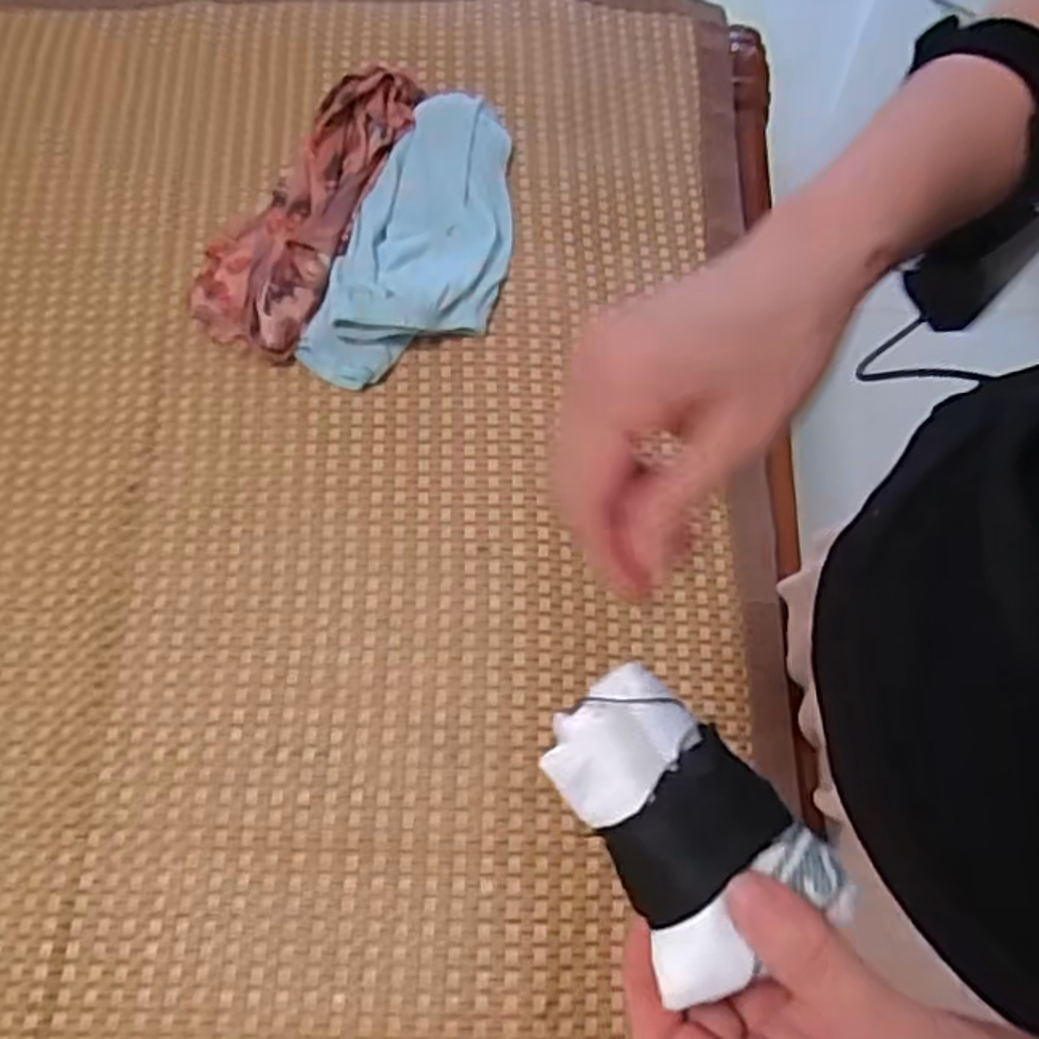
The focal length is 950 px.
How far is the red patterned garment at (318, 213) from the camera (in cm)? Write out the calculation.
Edges: (374, 65), (233, 344)
Actual size ≈ 27.3 cm
Apparent size = √((374 - 233)² + (344 - 65)²) = 313 px
Depth = focal length × actual size / apparent size = 950 × 27.3 / 313 = 82.9 cm
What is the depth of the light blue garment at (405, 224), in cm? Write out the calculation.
Edges: (483, 98), (352, 391)
Actual size ≈ 27.7 cm
Apparent size = √((483 - 352)² + (391 - 98)²) = 321 px
Depth = focal length × actual size / apparent size = 950 × 27.7 / 321 = 82.0 cm
